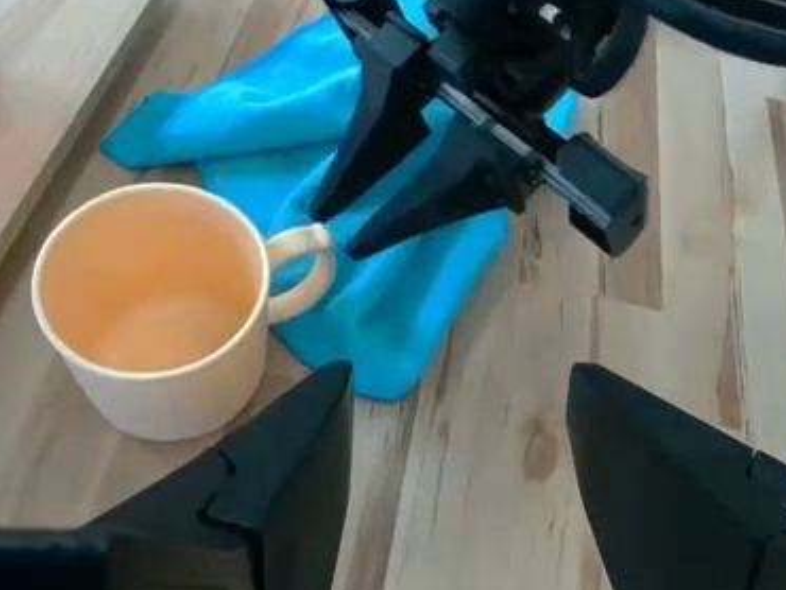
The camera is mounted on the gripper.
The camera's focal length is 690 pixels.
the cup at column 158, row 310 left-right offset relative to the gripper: Left 13.2 centimetres
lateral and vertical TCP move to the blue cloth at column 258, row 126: Left 10.0 centimetres, then up 0.2 centimetres
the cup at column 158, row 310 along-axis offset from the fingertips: 20.9 centimetres
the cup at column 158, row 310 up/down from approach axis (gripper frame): Down 7.2 centimetres
